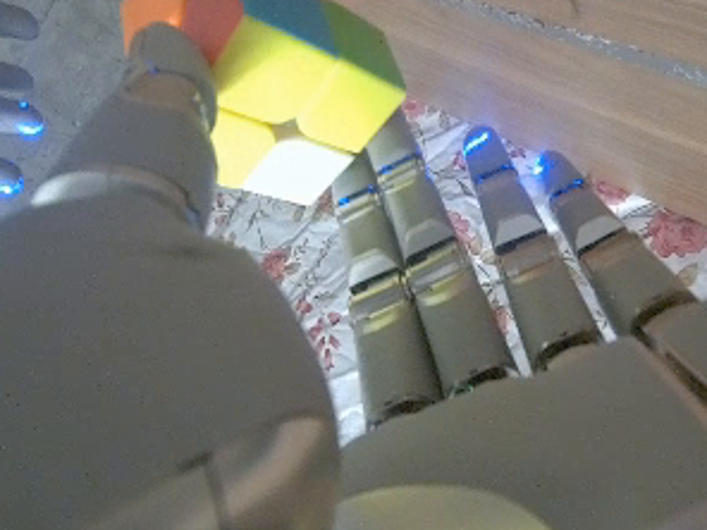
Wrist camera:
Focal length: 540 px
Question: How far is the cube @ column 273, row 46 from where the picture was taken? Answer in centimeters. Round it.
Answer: about 12 cm

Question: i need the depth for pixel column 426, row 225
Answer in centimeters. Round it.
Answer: about 13 cm

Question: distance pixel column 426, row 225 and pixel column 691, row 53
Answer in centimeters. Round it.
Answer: about 23 cm

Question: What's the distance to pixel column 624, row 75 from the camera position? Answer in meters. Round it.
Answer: about 0.32 m

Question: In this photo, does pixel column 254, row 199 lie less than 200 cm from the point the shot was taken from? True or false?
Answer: true

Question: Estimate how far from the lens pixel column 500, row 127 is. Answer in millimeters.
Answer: about 581 mm

